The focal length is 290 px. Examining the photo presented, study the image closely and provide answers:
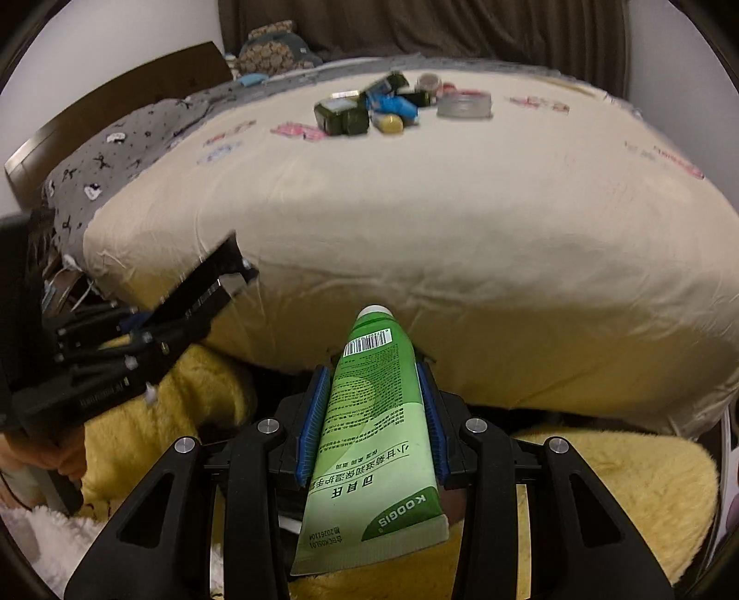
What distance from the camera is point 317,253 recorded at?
7.86 inches

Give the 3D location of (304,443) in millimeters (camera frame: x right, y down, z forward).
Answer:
(-18, 39, 71)

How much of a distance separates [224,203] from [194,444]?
0.761ft

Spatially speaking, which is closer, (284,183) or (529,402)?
(284,183)

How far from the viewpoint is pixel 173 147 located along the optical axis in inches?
22.53

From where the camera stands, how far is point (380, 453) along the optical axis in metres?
0.072

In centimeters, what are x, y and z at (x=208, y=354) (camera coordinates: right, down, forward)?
(-25.7, 8.1, 40.2)

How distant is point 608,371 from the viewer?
0.543ft

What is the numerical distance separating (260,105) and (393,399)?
2.601 feet

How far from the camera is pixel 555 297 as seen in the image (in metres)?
0.154

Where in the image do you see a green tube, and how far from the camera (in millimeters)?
[370, 443], 76 millimeters

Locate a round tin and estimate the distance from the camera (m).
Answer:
[463,105], 0.242 m

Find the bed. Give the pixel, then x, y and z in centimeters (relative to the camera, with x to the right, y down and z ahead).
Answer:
(462,240), at (5.8, -3.9, 16.7)

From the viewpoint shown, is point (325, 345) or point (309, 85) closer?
point (325, 345)

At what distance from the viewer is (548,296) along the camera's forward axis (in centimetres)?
15.6

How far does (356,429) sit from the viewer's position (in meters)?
0.083

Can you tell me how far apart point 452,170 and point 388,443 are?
0.605ft

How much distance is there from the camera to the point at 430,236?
173 millimetres

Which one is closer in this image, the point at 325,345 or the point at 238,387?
the point at 325,345

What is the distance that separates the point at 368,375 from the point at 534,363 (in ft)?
0.531
